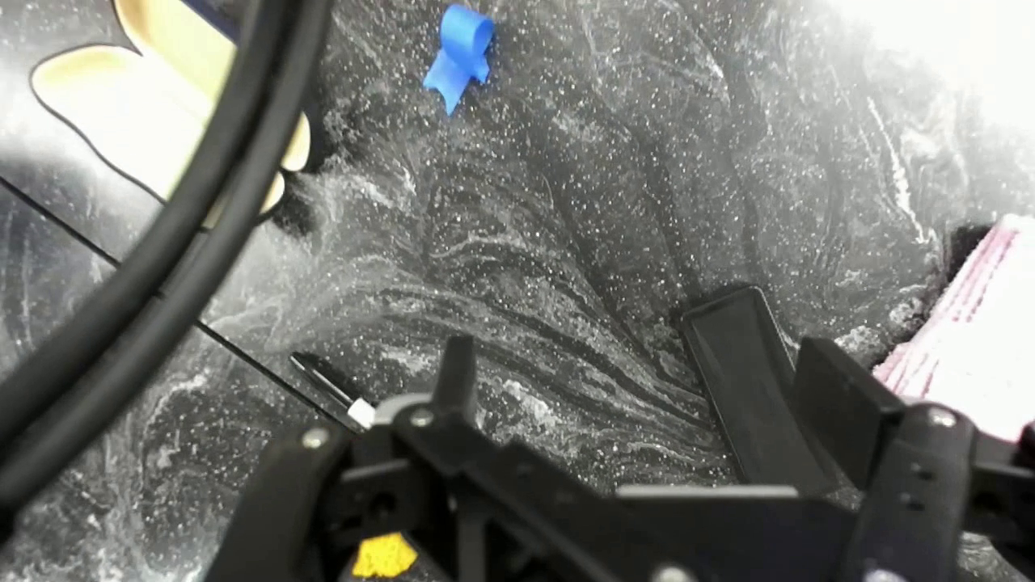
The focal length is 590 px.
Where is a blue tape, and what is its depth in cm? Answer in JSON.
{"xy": [465, 31], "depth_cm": 33.3}
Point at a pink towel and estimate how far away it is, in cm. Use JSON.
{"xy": [961, 366], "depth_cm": 32.2}
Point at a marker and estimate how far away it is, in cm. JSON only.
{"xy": [314, 366], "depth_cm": 37.8}
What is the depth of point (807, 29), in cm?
34.0
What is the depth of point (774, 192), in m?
0.348
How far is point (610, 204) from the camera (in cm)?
35.7
